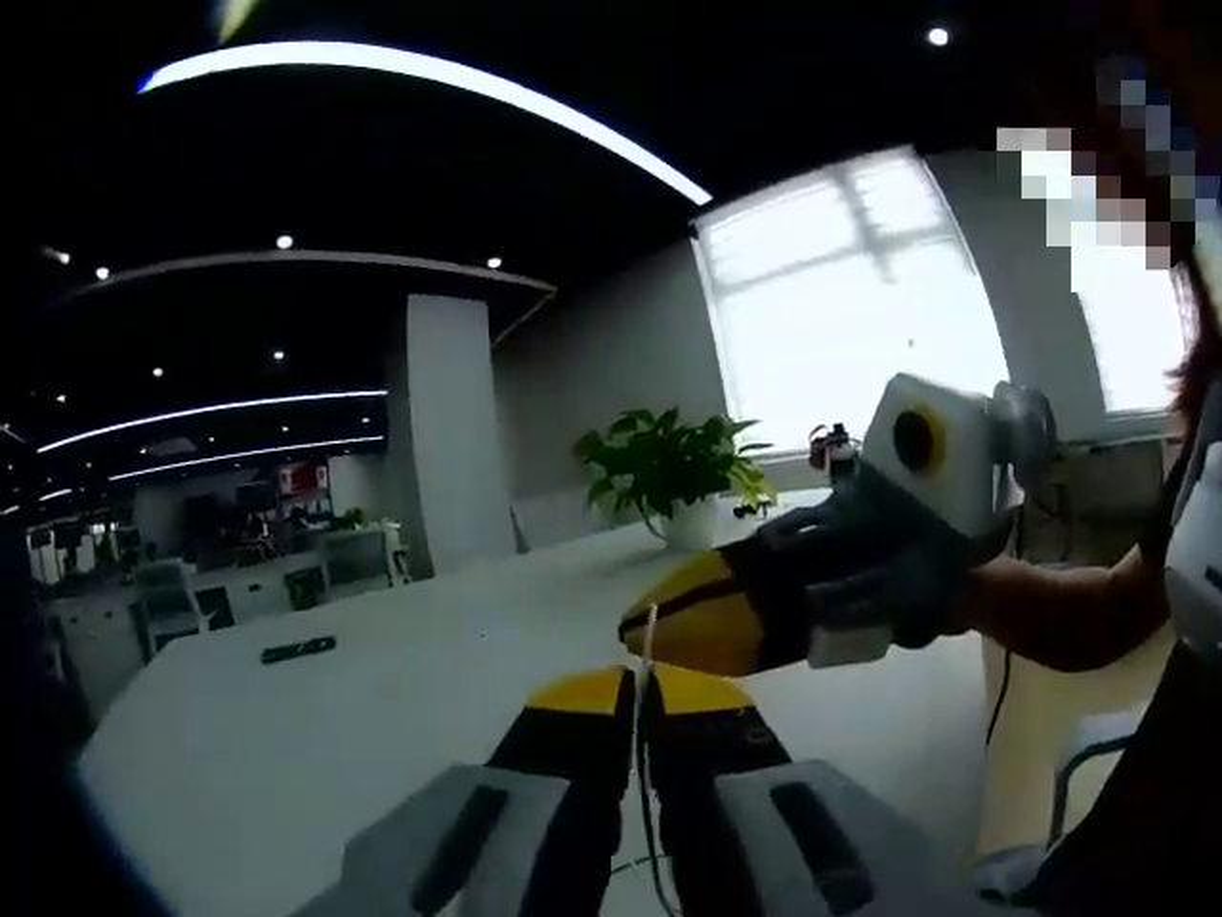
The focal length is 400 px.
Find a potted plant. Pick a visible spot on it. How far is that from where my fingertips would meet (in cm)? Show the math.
Where the fingertips would meet: pixel (621, 638), depth: about 12.4 cm
Potted plant: pixel (659, 467), depth: about 87.0 cm
Ahead = object depth - fingertip depth = 87.0 - 12.4 = 74.6 cm
Right of the fingertips: about 6.8 cm
Down from the fingertips: about -8.5 cm
Straight-line distance = sqrt(ahead^2 + right^2 + down^2) = sqrt(74.6^2 + 6.8^2 + (-8.5)^2) = 75.4 cm
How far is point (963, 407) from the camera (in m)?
0.11
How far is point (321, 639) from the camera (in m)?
0.52
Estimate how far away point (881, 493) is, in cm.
15.4
